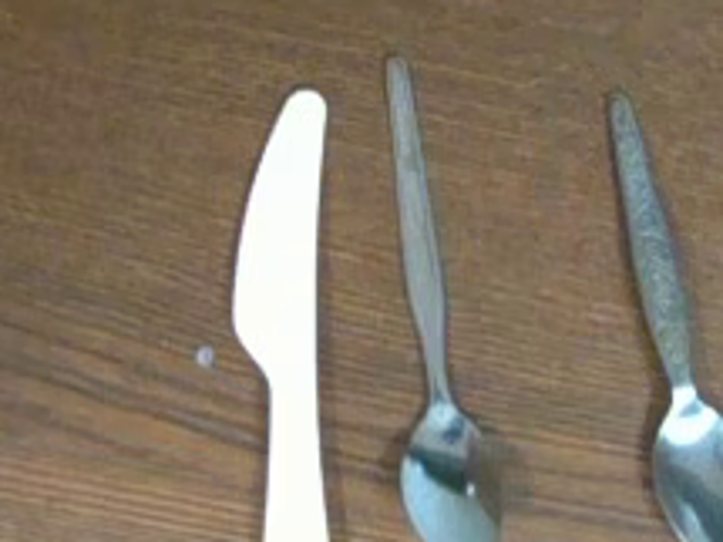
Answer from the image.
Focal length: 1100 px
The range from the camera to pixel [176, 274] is 31 cm.
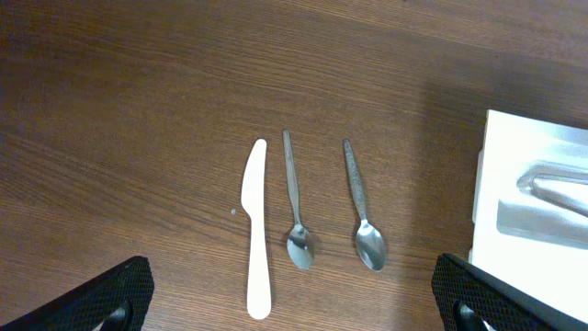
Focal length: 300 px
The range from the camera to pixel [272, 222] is 30 cm.
